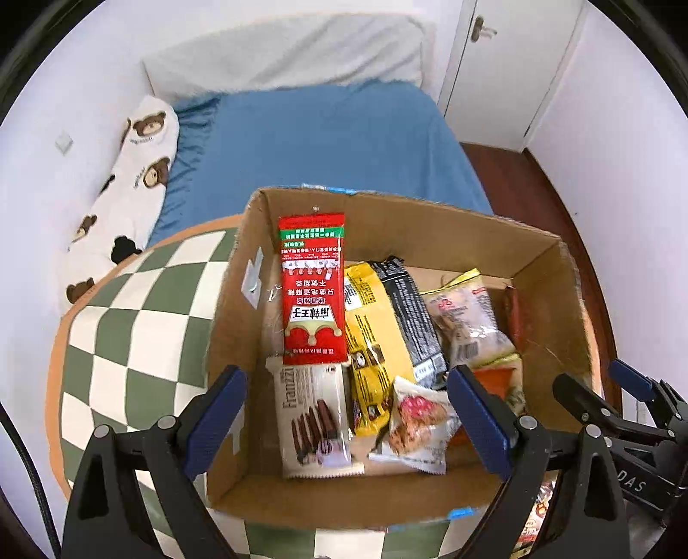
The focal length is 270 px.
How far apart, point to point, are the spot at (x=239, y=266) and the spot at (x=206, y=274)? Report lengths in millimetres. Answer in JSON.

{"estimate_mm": 124}

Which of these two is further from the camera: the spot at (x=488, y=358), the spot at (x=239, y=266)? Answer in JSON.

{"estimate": "spot at (x=488, y=358)"}

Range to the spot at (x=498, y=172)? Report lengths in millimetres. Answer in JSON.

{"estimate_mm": 1477}

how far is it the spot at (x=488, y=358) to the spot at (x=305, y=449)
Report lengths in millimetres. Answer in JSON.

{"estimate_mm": 196}

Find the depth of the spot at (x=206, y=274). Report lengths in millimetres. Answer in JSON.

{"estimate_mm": 284}

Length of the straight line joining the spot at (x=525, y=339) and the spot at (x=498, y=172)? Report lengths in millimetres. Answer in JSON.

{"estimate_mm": 1682}

